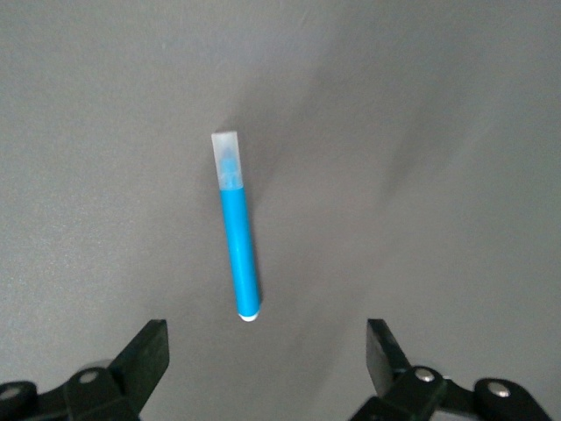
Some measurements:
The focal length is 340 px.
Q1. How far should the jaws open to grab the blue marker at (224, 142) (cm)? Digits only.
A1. 1.5

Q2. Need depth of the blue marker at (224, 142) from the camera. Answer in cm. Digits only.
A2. 21.0

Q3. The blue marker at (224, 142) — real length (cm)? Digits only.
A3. 13.4

